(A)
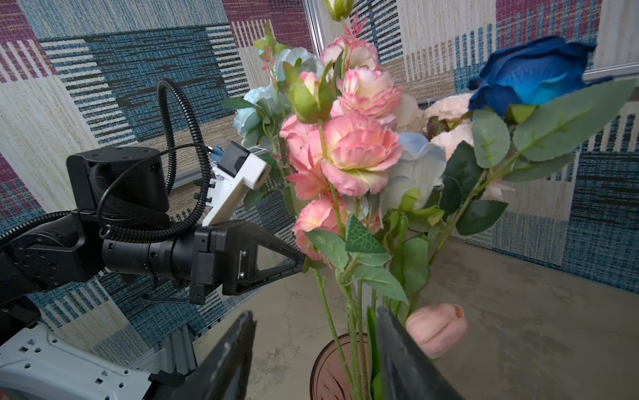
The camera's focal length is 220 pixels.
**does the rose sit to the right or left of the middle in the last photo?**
right

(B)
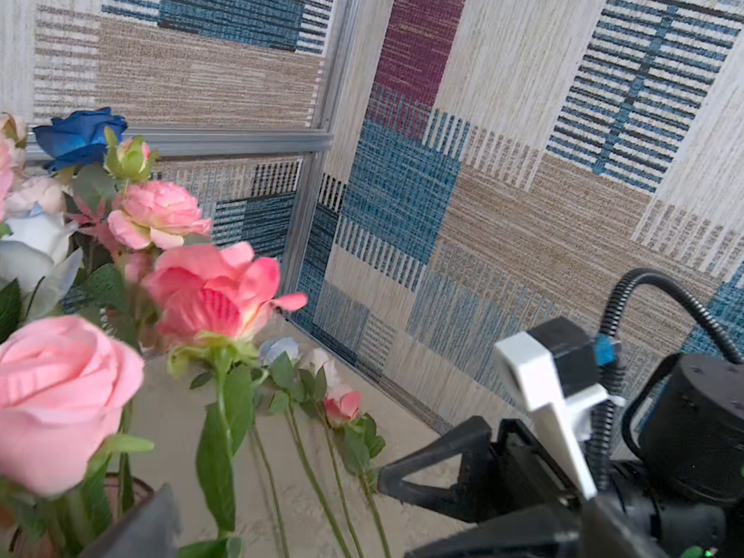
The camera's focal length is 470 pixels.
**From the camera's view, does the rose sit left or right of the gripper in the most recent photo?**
left

